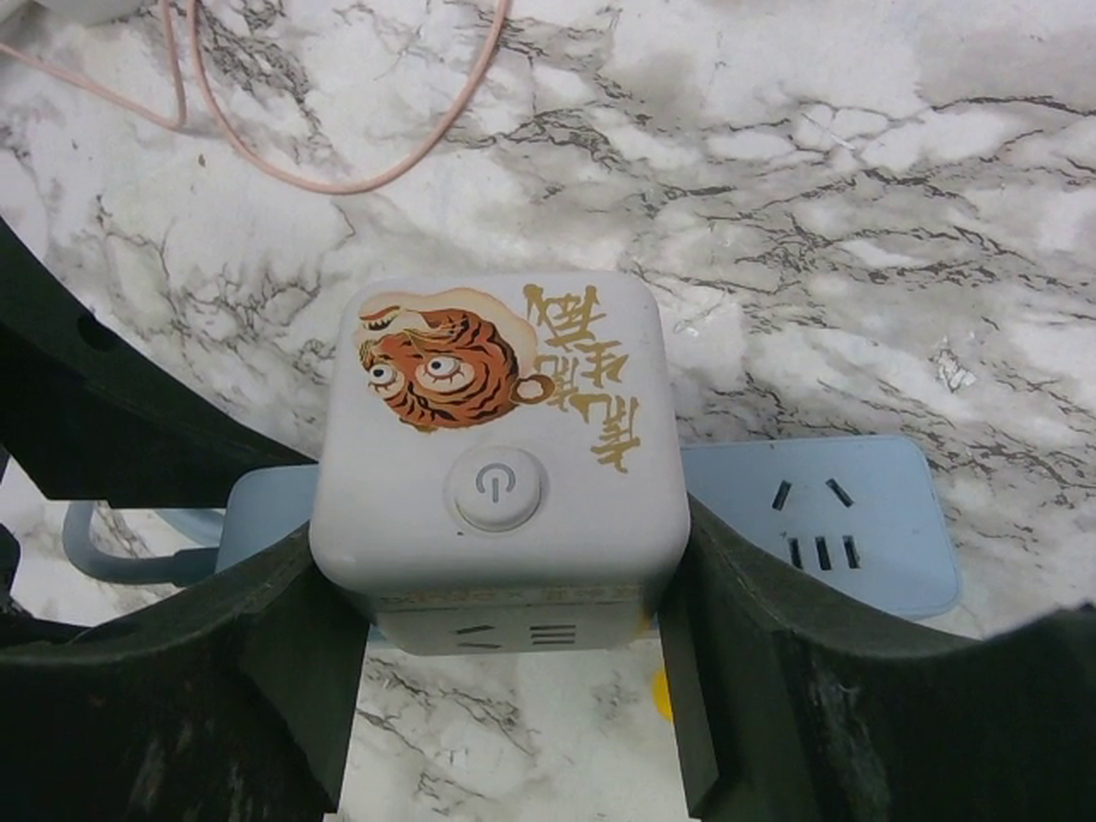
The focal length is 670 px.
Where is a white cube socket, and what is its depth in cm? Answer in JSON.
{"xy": [500, 512], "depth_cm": 9.4}
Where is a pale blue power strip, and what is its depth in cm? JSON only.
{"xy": [843, 506], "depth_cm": 14.5}
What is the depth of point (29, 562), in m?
0.353
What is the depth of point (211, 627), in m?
0.075
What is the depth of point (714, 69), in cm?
20.0
